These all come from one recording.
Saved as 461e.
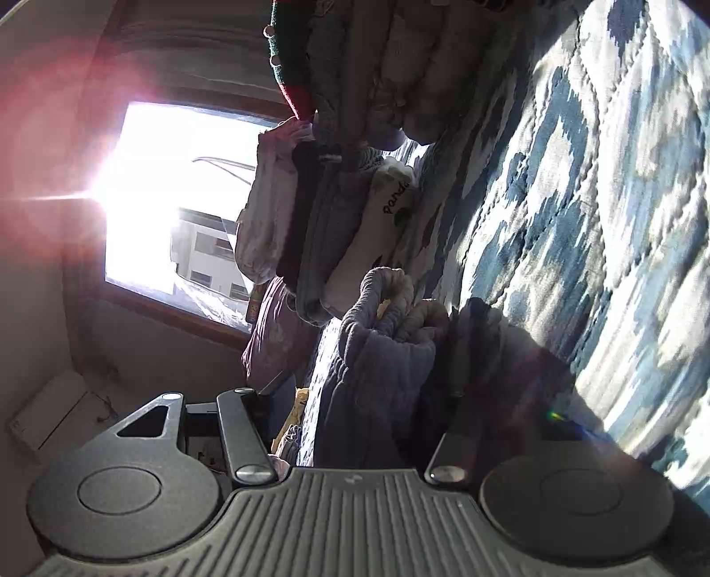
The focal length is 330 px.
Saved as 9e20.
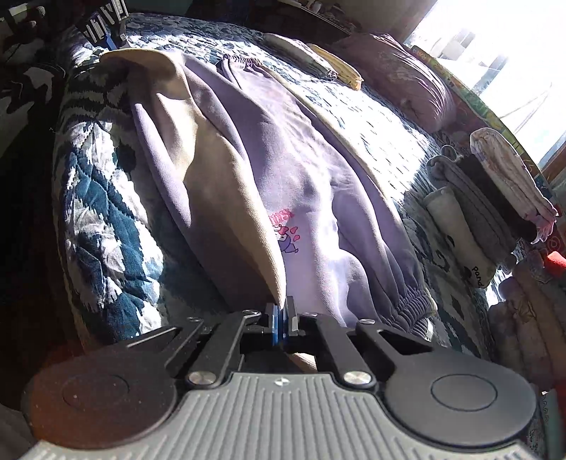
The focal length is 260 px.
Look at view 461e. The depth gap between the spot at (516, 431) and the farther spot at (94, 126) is 140 cm.
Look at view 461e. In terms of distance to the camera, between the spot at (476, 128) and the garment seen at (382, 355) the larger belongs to the spot at (476, 128).
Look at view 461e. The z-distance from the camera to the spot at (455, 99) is 27 cm.
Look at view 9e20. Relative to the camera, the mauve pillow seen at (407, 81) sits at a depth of 101 cm.
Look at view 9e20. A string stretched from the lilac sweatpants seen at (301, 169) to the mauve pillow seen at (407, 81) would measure 119 cm.
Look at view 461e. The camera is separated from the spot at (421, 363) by 11 cm.
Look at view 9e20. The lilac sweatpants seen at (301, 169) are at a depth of 27 cm.
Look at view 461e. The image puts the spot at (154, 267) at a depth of 195 cm.
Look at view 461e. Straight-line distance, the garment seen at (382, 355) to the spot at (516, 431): 5 cm.
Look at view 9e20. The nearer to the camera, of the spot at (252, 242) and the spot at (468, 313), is the spot at (252, 242).
